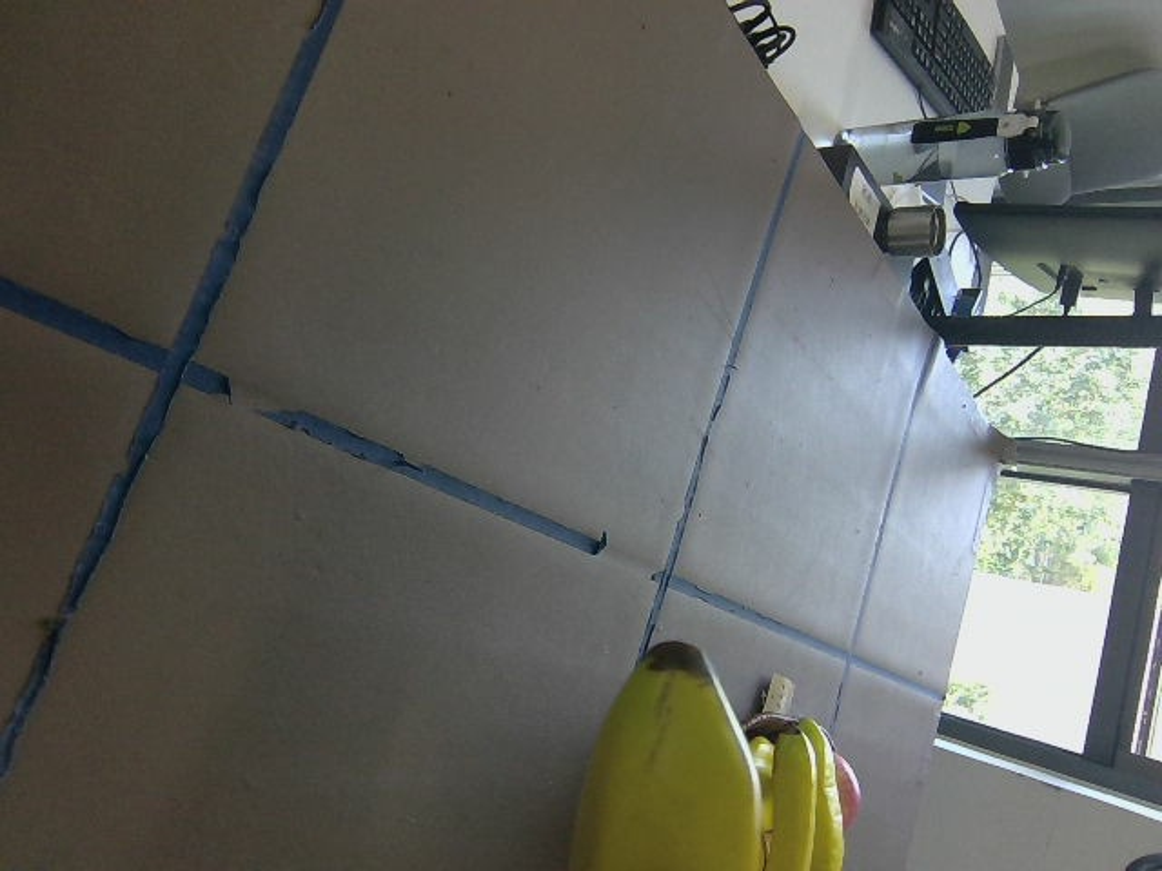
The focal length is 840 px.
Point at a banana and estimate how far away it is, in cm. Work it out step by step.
Location: (672, 784)
Opposite edges: (592, 756), (748, 756)
Span in the image = 748 - 592 = 156 px
Physical span ≈ 3.3 cm
Distance = focal length · physical span / span in the image = 840 · 3.3 / 156 = 17.8 cm
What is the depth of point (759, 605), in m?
0.757
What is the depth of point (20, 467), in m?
0.305
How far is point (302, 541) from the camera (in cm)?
39.6
